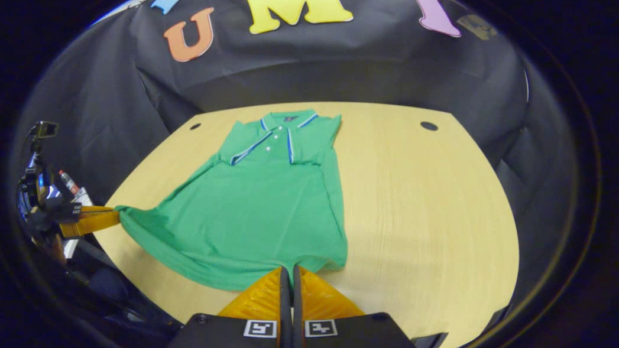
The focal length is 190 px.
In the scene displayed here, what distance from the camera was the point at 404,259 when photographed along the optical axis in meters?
0.210

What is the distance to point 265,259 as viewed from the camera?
23.7cm

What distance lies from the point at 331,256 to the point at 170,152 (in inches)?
25.78

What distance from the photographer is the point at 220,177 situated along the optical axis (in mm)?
385

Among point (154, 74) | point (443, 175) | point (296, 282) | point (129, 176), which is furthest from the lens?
point (154, 74)

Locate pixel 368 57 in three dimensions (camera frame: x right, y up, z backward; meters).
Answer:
(0.196, 0.419, -0.466)

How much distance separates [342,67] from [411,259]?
60.9 centimetres

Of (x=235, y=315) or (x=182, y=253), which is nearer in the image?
(x=235, y=315)

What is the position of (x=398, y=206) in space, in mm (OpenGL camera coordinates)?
(145, -57, -280)

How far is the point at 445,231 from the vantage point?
228 mm

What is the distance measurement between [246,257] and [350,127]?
1.391ft

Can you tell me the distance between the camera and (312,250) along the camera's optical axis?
0.243 m

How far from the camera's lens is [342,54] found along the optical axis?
18.93 inches

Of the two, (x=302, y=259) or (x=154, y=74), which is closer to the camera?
(x=302, y=259)

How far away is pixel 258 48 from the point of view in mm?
510

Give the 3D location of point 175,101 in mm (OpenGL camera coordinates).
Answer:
(-667, 443, -727)

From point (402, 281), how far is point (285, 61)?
2.358 ft

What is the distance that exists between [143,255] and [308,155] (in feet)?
1.424

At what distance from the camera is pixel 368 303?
172mm

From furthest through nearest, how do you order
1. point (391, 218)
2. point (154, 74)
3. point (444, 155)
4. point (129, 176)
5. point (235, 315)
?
point (154, 74)
point (129, 176)
point (444, 155)
point (391, 218)
point (235, 315)

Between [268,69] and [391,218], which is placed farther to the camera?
[268,69]

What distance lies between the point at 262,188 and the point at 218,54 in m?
0.649

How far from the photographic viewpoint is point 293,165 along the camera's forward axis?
387 millimetres
